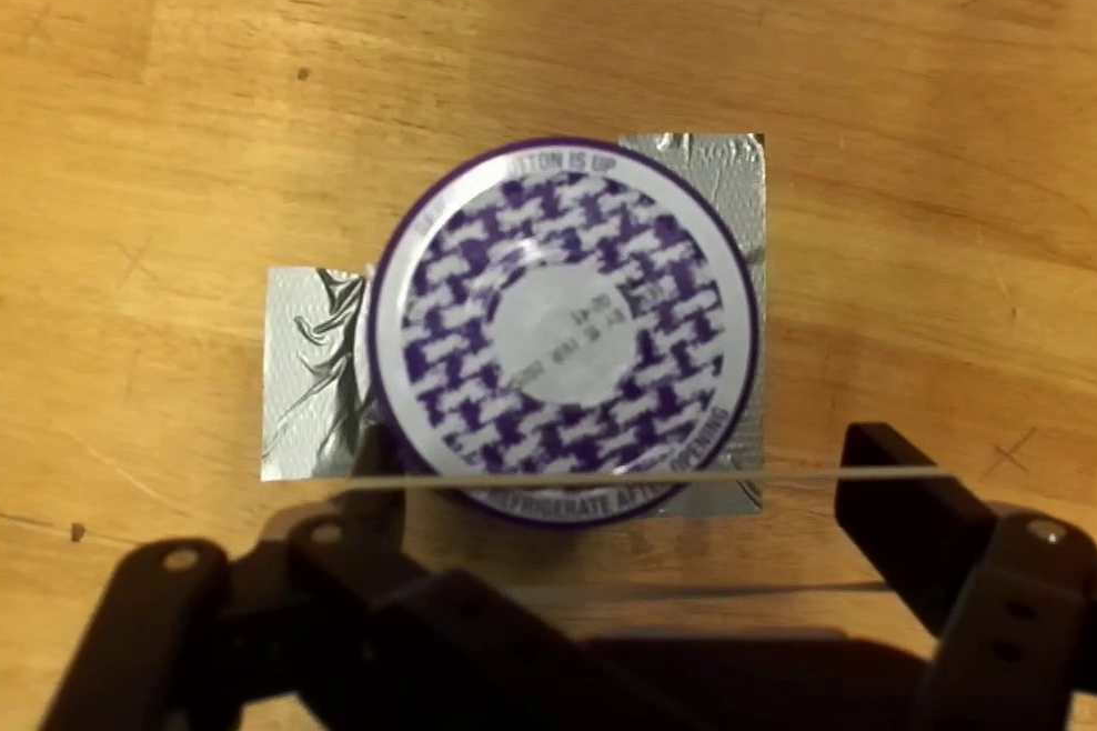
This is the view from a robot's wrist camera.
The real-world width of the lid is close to 6.3 centimetres.
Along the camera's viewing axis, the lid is 13.3 centimetres out.
